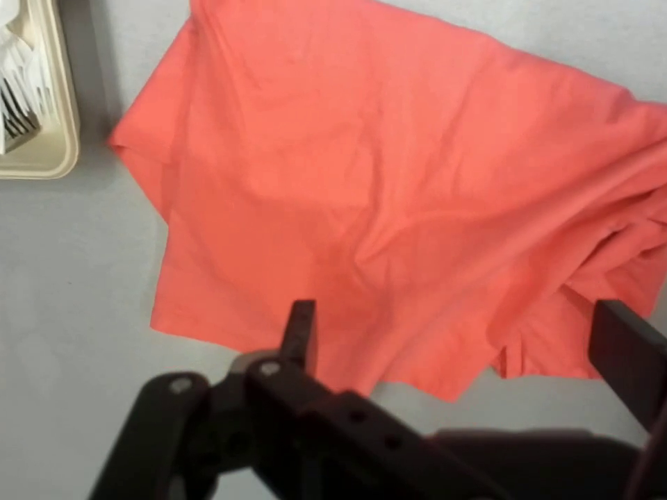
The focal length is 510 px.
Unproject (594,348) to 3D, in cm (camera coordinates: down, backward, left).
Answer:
(3.1, -15.5, -8.1)

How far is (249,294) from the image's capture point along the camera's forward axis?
1.377 ft

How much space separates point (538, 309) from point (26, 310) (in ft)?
1.46

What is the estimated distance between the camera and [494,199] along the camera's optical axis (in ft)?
1.15

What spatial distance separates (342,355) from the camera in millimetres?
410

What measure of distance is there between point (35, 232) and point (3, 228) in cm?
2.9

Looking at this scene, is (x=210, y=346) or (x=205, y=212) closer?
(x=205, y=212)

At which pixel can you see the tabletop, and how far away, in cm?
(44,333), 48.1 cm

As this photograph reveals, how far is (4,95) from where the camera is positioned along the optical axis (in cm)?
37.7

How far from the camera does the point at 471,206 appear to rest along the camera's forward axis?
1.164ft

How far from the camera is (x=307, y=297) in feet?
1.33

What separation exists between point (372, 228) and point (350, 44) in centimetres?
12.5

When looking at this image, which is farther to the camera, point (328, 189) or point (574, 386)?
point (574, 386)

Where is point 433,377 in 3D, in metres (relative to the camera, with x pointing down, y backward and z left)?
(0.103, -0.408, -0.081)

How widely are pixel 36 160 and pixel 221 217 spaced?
140 millimetres

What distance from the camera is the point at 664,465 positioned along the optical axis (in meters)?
0.08

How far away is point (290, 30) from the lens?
0.34m

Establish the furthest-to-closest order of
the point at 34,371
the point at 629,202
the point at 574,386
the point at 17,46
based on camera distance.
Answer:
the point at 34,371 > the point at 574,386 > the point at 17,46 > the point at 629,202
